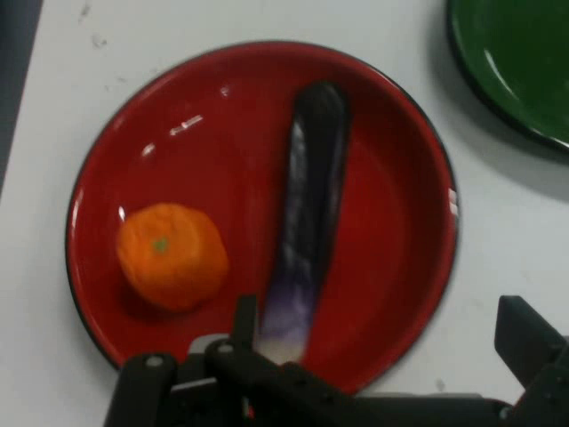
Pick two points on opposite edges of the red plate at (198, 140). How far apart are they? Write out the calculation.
Actual size ~ 24.0 cm
Opposite edges: (74, 189), (456, 232)
Size in pixels = sqrt((456 - 74)**2 + (232 - 189)**2) = 384 px
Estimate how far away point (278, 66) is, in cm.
37.4
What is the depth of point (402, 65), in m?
0.391
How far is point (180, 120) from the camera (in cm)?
38.8
